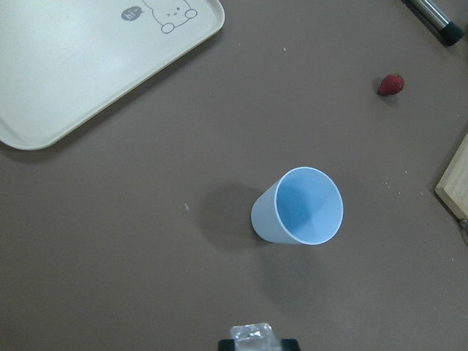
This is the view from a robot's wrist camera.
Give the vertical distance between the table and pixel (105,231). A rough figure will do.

Pixel (105,231) is 0 centimeters above the table.

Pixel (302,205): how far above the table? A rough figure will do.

Measured up from the table, pixel (302,205) is at 3 centimeters.

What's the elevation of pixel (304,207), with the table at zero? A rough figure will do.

Measured up from the table, pixel (304,207) is at 3 centimeters.

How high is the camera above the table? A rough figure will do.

The lens's height over the table is 36 centimeters.

